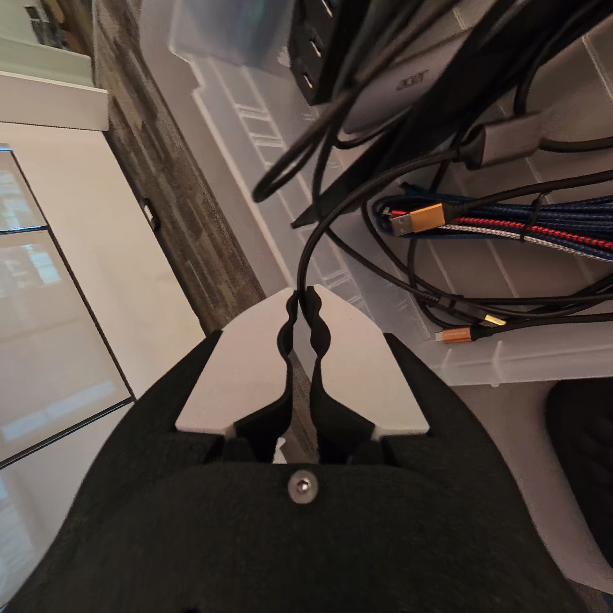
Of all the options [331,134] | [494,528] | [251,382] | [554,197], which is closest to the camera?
[494,528]

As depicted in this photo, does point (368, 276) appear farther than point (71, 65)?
No

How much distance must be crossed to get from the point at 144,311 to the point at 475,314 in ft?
8.442

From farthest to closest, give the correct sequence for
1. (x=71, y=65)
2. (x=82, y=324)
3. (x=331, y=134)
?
1. (x=71, y=65)
2. (x=82, y=324)
3. (x=331, y=134)

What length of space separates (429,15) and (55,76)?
11.833 feet

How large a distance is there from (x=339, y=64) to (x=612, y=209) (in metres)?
0.180

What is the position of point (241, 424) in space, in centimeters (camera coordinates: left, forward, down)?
(1.6, 6.4, 2.9)

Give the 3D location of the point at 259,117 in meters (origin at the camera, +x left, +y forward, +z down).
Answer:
(0.036, 0.193, -0.141)

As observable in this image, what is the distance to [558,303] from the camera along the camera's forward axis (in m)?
0.154

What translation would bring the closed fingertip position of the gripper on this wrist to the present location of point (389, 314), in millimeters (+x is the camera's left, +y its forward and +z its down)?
(-70, 70, 16)

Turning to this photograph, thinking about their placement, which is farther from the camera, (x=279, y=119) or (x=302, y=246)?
(x=279, y=119)

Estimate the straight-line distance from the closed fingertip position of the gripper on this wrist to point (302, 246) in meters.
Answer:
0.052

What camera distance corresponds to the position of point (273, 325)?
0.098 metres

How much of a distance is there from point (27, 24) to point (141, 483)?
14.293 ft

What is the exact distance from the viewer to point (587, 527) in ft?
0.635

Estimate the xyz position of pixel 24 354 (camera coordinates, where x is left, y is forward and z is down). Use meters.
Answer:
(1.974, 1.800, 0.334)

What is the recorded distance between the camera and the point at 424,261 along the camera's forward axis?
206 mm

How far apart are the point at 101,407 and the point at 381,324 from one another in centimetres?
248.0

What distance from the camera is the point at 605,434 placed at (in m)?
0.156

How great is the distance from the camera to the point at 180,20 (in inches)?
6.29

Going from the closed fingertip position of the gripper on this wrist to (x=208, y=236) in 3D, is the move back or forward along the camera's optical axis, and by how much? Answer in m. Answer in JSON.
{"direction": "forward", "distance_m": 1.754}

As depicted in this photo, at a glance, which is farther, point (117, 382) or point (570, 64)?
point (117, 382)

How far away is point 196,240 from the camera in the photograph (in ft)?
6.717

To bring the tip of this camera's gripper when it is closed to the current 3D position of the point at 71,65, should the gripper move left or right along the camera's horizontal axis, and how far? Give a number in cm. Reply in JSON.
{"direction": "left", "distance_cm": 202.8}

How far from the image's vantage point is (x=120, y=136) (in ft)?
7.784

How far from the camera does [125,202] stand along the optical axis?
95.81 inches

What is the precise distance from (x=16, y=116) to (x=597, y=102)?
3461 mm
